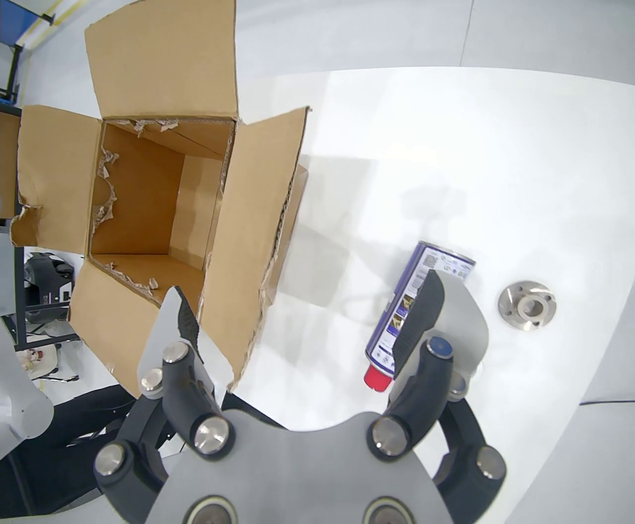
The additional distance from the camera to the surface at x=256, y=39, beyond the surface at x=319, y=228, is 0.782 m.
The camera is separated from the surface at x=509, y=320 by 0.280 m.
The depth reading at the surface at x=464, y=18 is 0.800 m.
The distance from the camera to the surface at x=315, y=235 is 0.387 m.
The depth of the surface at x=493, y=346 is 0.287 m.
